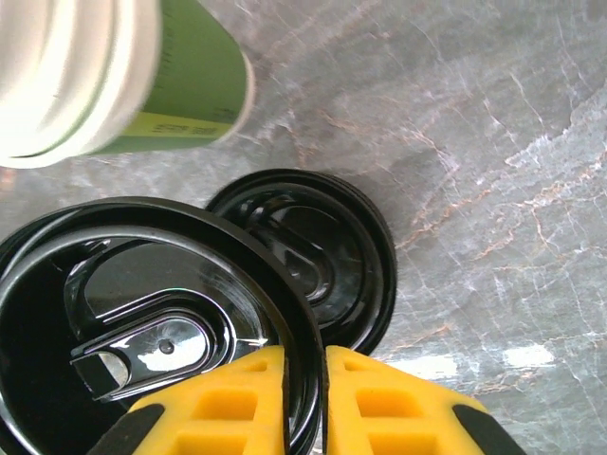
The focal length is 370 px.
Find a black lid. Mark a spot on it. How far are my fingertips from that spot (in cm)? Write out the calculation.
Where the fingertips would meet: pixel (308, 363), depth: about 9.3 cm
Black lid: pixel (319, 225), depth: about 16.1 cm
Ahead = object depth - fingertip depth = 16.1 - 9.3 = 6.8 cm
Right of the fingertips: about 0.5 cm
Down from the fingertips: about -3.5 cm
Straight-line distance = sqrt(ahead^2 + right^2 + down^2) = sqrt(6.8^2 + 0.5^2 + (-3.5)^2) = 7.7 cm
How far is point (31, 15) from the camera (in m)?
0.075
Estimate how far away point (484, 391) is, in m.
0.190
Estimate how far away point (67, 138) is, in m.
0.102
